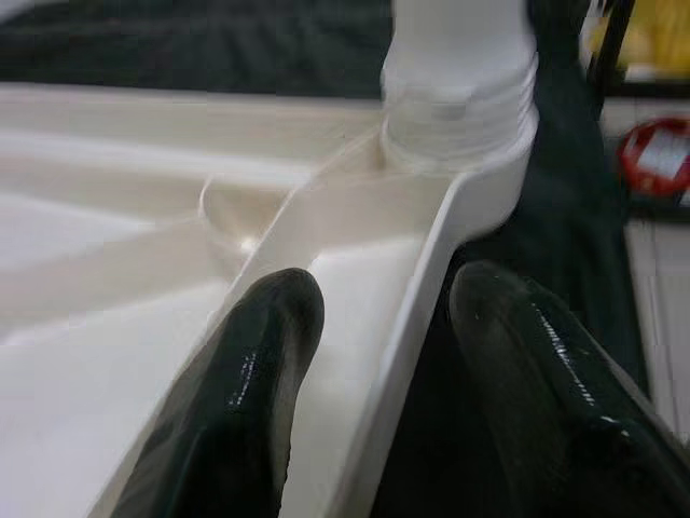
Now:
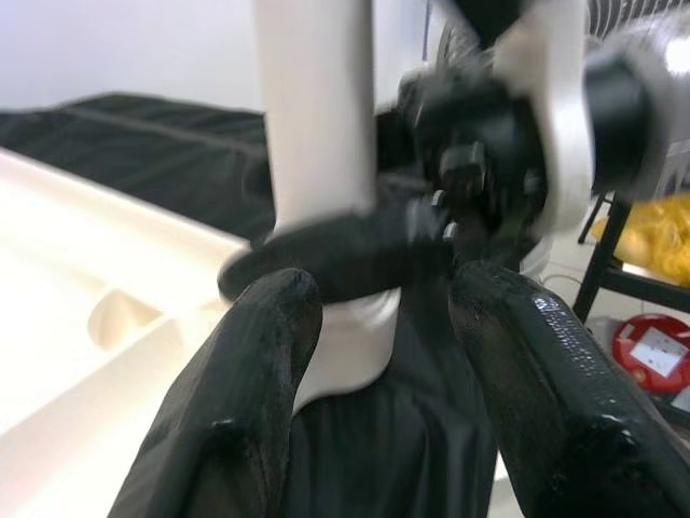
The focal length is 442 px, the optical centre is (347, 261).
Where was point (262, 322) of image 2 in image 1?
on the gripper
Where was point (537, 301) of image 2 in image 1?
on the gripper
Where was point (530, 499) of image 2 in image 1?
on the gripper
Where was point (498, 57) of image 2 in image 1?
out of view
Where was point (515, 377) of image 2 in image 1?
on the gripper
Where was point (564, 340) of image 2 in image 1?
on the gripper
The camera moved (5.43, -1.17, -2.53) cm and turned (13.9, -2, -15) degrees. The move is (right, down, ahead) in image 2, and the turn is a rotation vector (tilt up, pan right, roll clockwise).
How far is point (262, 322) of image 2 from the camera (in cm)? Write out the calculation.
Same point in image 1: it moves with the camera, so can't triangulate
Depth ≈ 7.1 cm
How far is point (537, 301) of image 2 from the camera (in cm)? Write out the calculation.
Same point in image 1: it moves with the camera, so can't triangulate
Depth ≈ 7.0 cm
